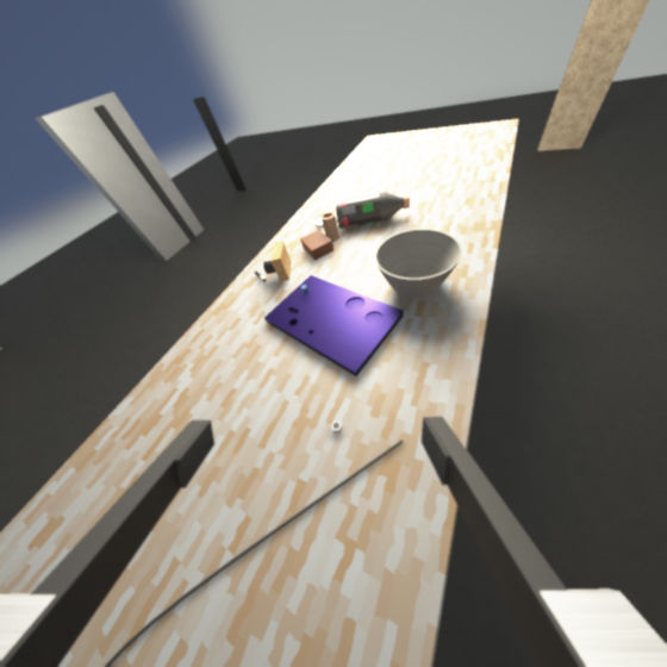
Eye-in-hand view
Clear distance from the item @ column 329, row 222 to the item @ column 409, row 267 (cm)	17.5
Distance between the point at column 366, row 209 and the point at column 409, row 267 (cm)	19.8
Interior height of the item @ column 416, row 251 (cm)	6.6
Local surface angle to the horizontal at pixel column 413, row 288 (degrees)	67
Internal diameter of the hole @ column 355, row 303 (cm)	3.5
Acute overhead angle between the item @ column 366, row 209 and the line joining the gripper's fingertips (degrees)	3
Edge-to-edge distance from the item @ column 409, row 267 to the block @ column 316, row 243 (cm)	15.4
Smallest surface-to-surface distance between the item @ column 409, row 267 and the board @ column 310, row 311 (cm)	2.8
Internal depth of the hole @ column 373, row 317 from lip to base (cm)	0.5
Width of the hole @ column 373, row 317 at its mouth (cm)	2.9
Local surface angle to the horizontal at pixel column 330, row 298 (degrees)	0
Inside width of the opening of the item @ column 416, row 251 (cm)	12.9
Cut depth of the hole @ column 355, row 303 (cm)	0.6
